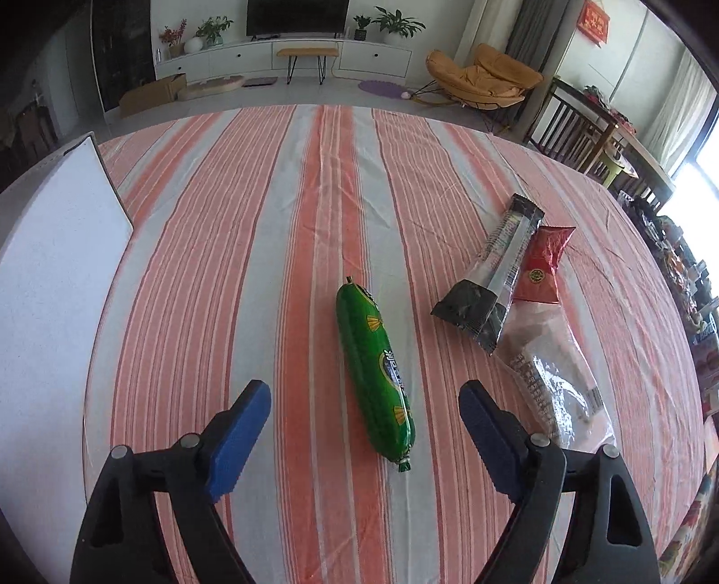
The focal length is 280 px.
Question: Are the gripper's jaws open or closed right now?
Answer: The gripper is open.

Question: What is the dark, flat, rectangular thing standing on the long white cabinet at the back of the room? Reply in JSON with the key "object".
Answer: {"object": "television"}

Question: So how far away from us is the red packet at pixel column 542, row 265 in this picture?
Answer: In this image, the depth of the red packet at pixel column 542, row 265 is roughly 17.7 centimetres.

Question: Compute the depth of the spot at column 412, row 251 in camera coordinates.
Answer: The estimated depth of the spot at column 412, row 251 from the camera is 19.5 centimetres.

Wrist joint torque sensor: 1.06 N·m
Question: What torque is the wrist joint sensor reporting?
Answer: The wrist joint torque sensor reads 1.06 N·m.

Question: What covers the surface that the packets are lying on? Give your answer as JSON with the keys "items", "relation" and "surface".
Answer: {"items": "packets", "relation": "on", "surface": "striped cloth"}

